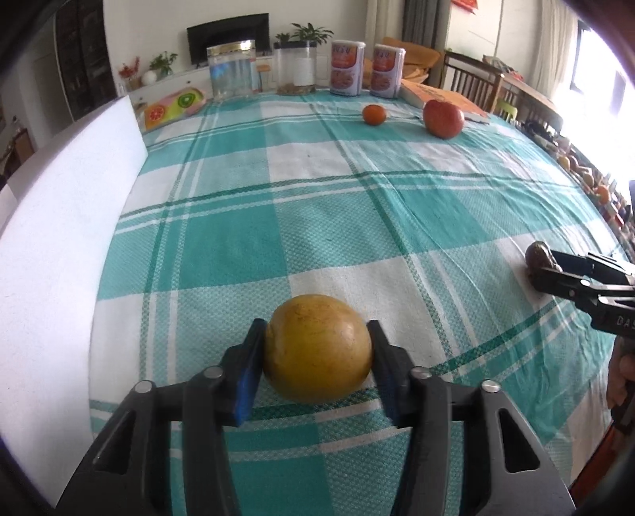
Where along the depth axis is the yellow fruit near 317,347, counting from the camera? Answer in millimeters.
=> About 86 millimeters.
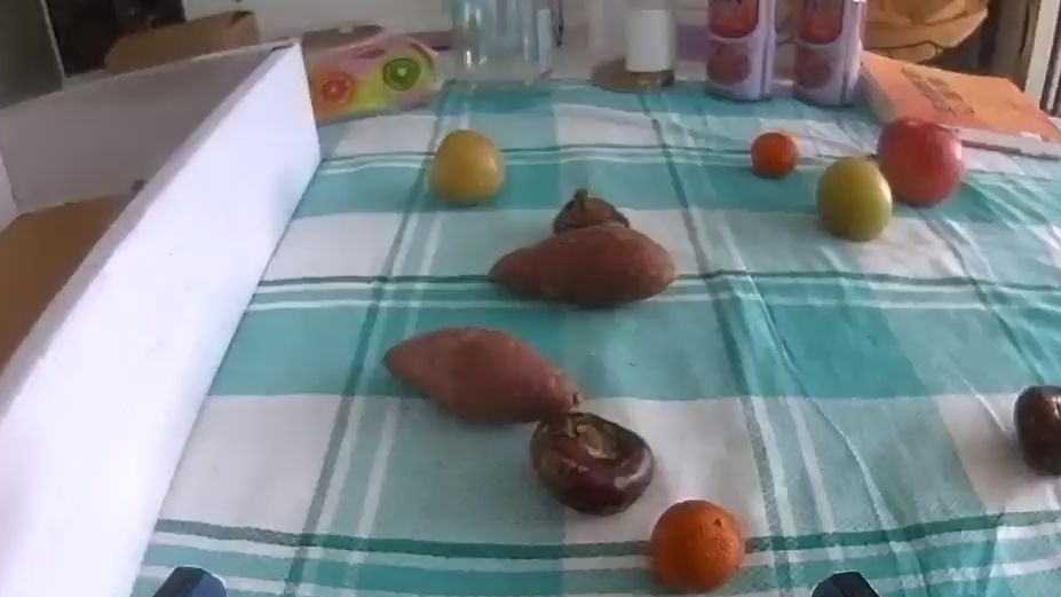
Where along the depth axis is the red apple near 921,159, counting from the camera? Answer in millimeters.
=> About 408 millimeters.
